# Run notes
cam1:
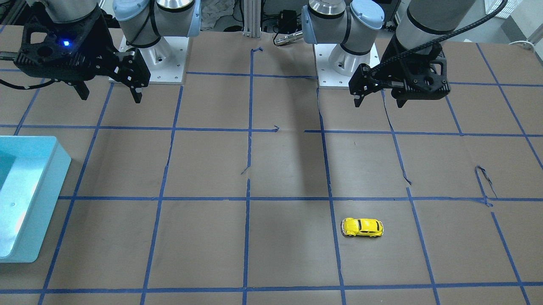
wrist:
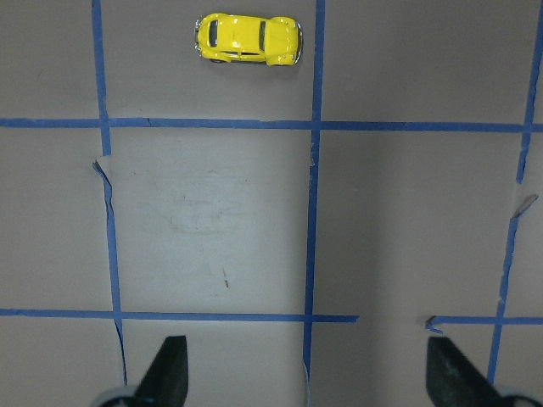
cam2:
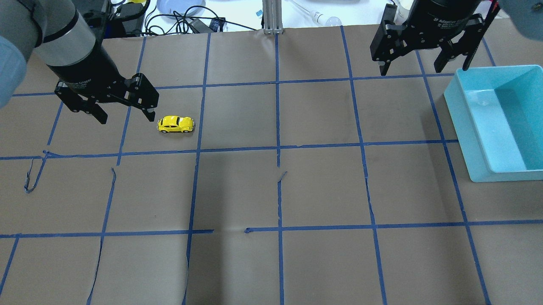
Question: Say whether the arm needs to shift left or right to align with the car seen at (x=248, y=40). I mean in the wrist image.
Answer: left

